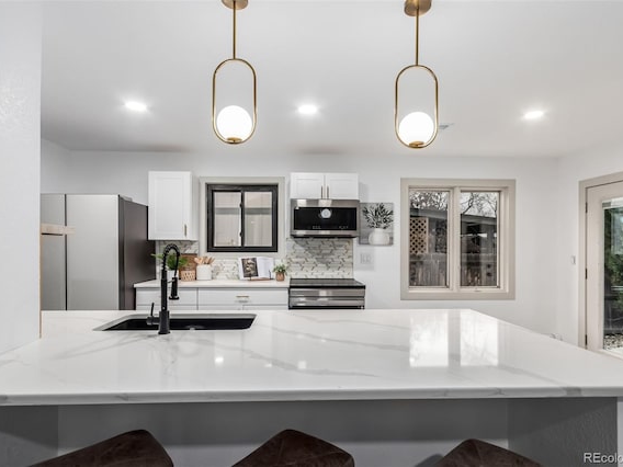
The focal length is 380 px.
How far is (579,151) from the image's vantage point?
4.27m

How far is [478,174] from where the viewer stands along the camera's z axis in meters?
4.59

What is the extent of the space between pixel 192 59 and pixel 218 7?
0.52 metres

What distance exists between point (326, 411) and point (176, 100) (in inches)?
90.7

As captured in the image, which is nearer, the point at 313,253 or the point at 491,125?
the point at 491,125

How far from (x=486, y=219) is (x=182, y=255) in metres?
3.66

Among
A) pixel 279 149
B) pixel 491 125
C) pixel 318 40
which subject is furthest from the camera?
pixel 279 149

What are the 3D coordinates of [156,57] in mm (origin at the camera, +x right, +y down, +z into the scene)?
(-856, -970, 2082)

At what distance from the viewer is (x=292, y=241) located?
4.41m

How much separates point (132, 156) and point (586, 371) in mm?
4449

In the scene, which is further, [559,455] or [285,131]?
[285,131]

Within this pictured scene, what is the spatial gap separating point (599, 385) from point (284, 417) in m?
1.01

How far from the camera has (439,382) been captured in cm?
105

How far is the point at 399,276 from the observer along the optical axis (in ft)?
14.7

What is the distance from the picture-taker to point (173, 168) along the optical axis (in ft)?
14.2

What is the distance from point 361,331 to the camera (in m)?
1.64

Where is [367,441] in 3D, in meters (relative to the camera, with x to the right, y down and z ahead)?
(0.22, 0.80, 1.48)

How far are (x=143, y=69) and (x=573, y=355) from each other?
2507mm

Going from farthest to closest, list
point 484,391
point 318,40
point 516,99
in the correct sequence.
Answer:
point 516,99, point 318,40, point 484,391

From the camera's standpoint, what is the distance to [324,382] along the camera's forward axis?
104cm

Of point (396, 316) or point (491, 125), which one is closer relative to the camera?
point (396, 316)

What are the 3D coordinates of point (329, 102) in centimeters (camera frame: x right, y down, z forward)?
(13, -95, 277)

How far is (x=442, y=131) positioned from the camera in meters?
3.50
